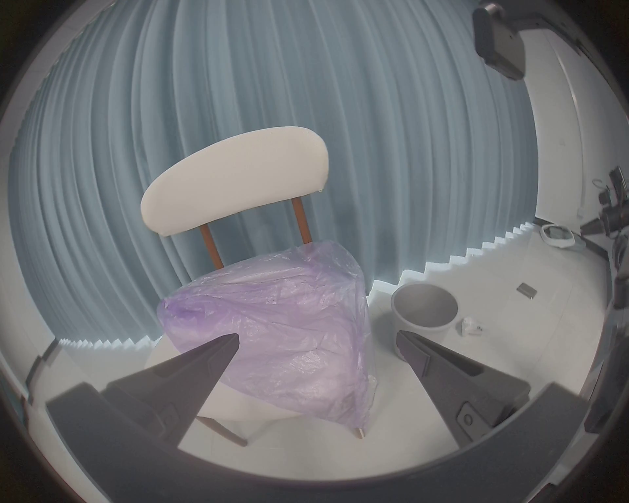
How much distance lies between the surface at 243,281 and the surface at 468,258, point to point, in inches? Somewhere around 56 inches.
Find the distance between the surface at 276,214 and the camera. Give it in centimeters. Roughly 70 centimeters.
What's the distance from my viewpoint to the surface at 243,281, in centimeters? Somewhere near 33 centimeters.
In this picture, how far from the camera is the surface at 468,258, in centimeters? It's 97 centimeters away.
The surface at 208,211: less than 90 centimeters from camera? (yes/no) yes
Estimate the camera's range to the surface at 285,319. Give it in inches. Estimated at 10 inches.
